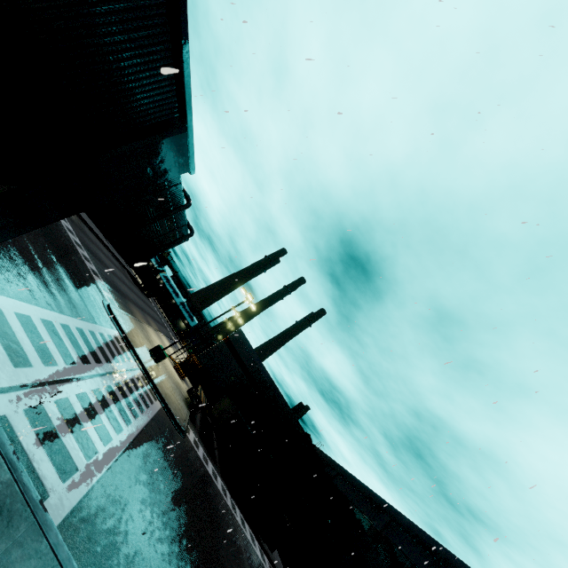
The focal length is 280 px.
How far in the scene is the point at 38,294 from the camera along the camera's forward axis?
35.0 feet

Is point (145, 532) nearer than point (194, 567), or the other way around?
point (145, 532)

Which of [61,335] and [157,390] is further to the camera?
[157,390]

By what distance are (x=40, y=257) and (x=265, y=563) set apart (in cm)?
2583

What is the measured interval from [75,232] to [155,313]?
4000 cm

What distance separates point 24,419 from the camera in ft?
20.5

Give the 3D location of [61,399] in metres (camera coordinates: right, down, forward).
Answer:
(-6.31, 3.29, 8.06)

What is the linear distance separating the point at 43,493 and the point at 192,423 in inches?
894

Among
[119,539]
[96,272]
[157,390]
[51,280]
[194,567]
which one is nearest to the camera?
[119,539]

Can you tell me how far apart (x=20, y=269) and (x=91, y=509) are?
28.5 feet

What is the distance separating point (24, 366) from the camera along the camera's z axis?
7.33 m

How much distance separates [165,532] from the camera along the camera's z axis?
938 centimetres

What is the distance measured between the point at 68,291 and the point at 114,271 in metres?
24.7

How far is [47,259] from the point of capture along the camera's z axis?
13984mm

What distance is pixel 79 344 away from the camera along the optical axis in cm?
1161

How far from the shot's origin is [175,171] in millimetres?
4578

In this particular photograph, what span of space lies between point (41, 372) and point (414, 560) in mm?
28201

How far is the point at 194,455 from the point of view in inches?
776

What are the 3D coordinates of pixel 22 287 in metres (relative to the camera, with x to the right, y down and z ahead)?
(-9.00, 0.11, 9.78)

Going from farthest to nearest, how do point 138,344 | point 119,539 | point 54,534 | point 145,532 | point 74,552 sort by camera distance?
point 138,344
point 145,532
point 119,539
point 74,552
point 54,534

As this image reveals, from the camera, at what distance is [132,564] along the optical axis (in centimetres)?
687

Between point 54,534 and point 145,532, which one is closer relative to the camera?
point 54,534

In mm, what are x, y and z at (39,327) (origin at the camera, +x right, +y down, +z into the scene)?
(-7964, 1431, 9250)
